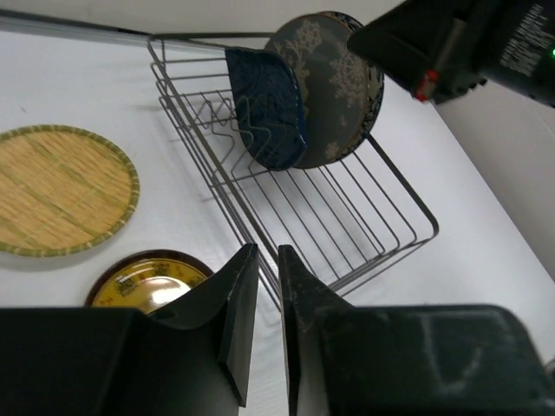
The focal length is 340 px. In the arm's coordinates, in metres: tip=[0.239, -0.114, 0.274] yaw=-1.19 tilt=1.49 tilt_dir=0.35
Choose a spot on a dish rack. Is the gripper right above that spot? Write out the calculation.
Dish rack: at (351, 216)
Spot straight below the gripper: (181, 360)
Error right in the picture: about 0.239 m
Error up in the picture: about 0.242 m
Picture right, in the arm's axes = (cos(yaw), sin(yaw)) = (cos(-1.19), sin(-1.19)) = (0.372, -0.928)
Picture up, in the arm's axes = (-sin(yaw), cos(yaw)) = (0.928, 0.372)
Move = error right * picture right + error up * picture up = 0.239 * (0.372, -0.928) + 0.242 * (0.928, 0.372) = (0.313, -0.132) m
Target = tip + move = (0.239, -0.114) + (0.313, -0.132) = (0.552, -0.246) m
Distance to move = sqrt(0.313^2 + (-0.132)^2) = 0.340 m
Lined up (within 0.02 m)? 0.340 >= 0.02, so no
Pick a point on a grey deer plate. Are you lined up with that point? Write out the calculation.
Grey deer plate: at (340, 90)
Spot straight below the gripper: (181, 360)
Error right in the picture: about 0.134 m
Error up in the picture: about 0.316 m
Picture right, in the arm's axes = (cos(yaw), sin(yaw)) = (cos(-1.19), sin(-1.19)) = (0.372, -0.928)
Picture up, in the arm's axes = (-sin(yaw), cos(yaw)) = (0.928, 0.372)
Move = error right * picture right + error up * picture up = 0.134 * (0.372, -0.928) + 0.316 * (0.928, 0.372) = (0.343, -0.007) m
Target = tip + move = (0.239, -0.114) + (0.343, -0.007) = (0.582, -0.121) m
Distance to move = sqrt(0.343^2 + (-0.007)^2) = 0.343 m
Lined up (within 0.02 m)? 0.343 >= 0.02, so no
